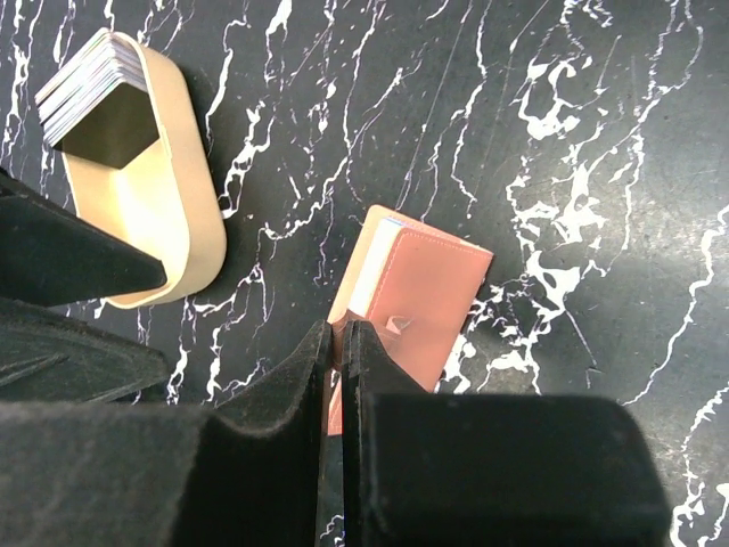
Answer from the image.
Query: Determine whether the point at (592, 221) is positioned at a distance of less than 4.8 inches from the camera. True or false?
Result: false
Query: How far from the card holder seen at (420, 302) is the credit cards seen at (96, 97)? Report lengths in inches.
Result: 10.0
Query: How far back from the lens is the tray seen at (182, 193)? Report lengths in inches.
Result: 11.5
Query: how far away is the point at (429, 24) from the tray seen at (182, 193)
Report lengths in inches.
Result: 7.3
